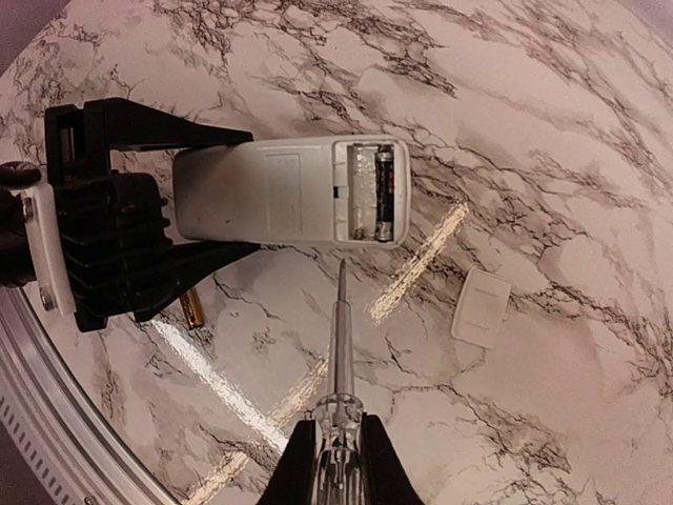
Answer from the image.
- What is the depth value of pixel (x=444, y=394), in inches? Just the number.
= 8.6
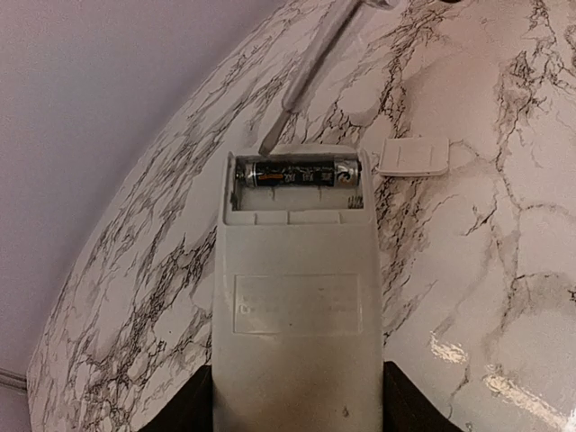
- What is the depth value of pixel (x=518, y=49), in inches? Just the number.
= 7.2
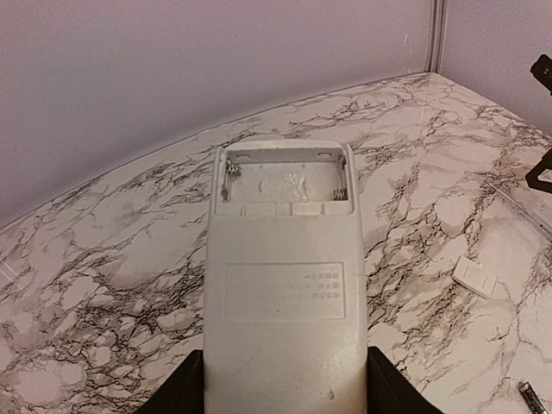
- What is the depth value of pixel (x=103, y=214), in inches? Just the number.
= 14.8
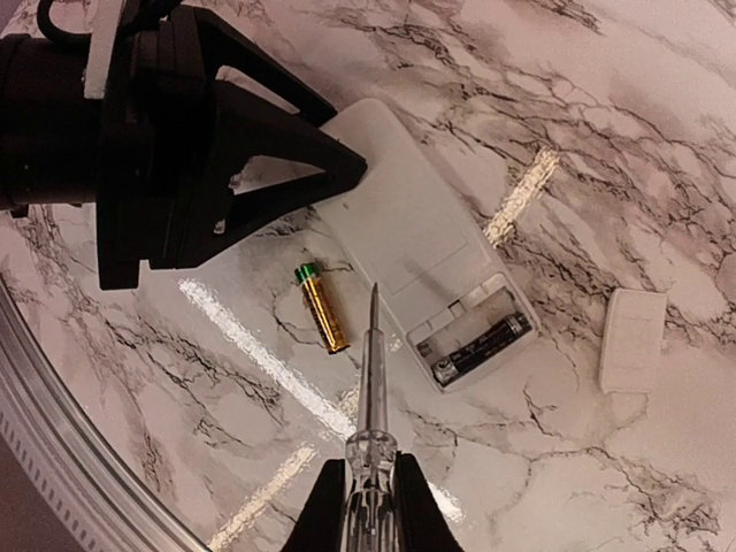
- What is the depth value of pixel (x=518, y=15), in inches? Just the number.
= 6.7
